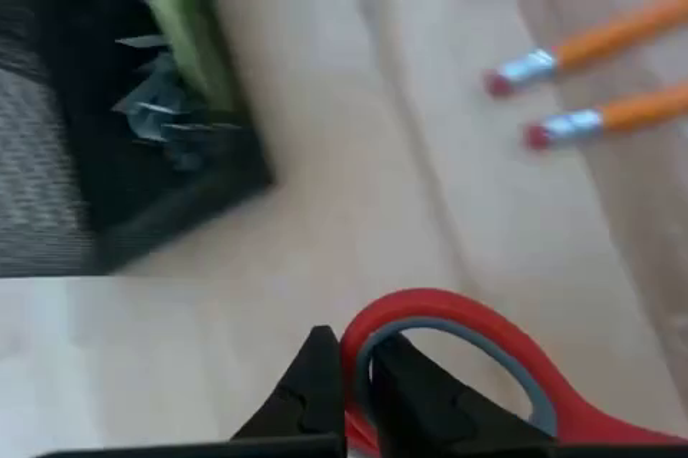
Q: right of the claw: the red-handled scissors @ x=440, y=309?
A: yes
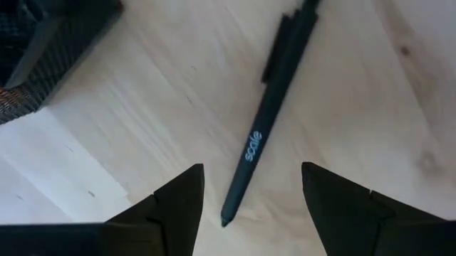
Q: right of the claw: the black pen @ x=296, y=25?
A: yes
